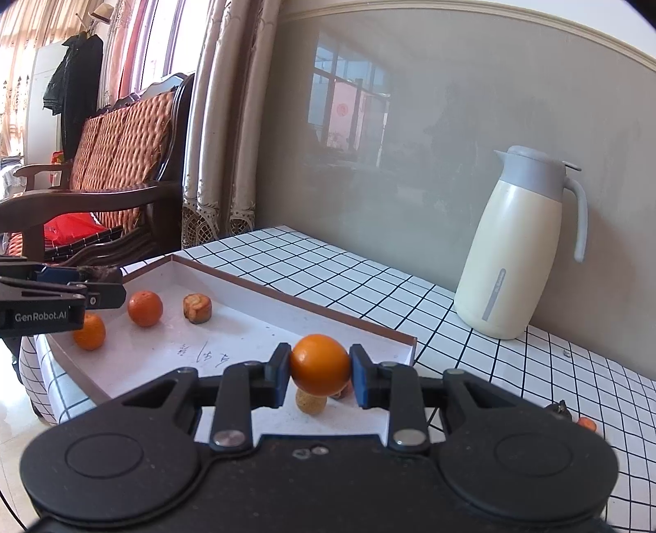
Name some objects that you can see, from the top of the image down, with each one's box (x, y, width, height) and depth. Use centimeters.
beige curtain: [182, 0, 98, 247], 63.3 cm
wooden sofa: [0, 75, 194, 191], 86.2 cm
cream thermos jug: [454, 146, 134, 193], 35.9 cm
red plastic bag: [44, 213, 63, 34], 75.1 cm
white shallow box: [50, 255, 366, 189], 36.5 cm
brown pastry: [183, 293, 29, 31], 33.4 cm
brown pastry: [296, 389, 31, 26], 24.5 cm

